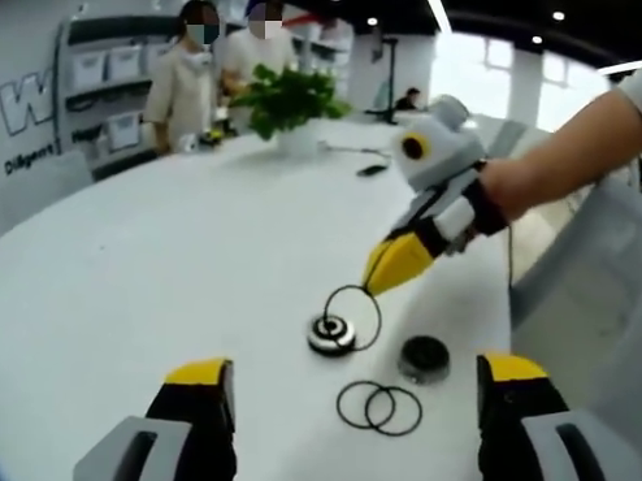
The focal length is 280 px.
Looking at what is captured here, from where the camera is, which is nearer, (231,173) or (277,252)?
(277,252)

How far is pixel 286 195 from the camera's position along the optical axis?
1.812 feet

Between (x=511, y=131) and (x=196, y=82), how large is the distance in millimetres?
1402

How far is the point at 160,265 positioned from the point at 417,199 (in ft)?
1.102

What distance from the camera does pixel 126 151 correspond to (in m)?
1.722

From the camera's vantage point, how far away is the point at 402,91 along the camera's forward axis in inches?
155.32

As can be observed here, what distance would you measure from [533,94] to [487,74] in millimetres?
860

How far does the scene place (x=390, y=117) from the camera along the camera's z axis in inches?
76.22

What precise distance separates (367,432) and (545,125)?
5.109m

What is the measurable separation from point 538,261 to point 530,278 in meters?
0.023

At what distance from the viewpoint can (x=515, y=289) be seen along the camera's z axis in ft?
0.933

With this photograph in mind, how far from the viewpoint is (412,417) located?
0.166 meters

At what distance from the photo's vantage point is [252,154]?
0.908 meters

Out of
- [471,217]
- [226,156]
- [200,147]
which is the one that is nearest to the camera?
[471,217]

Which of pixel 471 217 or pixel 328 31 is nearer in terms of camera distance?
pixel 471 217

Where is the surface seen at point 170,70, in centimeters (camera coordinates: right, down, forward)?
(-73.9, -78.4, 99.0)

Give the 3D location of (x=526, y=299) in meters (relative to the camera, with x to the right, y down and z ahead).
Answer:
(0.246, 0.074, 0.261)

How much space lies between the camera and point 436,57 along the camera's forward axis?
357.3cm

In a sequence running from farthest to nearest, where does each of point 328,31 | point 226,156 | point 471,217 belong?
point 328,31 > point 226,156 > point 471,217

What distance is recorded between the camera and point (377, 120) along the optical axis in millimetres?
1973

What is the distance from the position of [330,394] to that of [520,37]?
17.877ft

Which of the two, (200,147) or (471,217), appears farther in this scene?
(200,147)

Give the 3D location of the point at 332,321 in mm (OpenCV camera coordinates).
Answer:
(9, 70, 233)
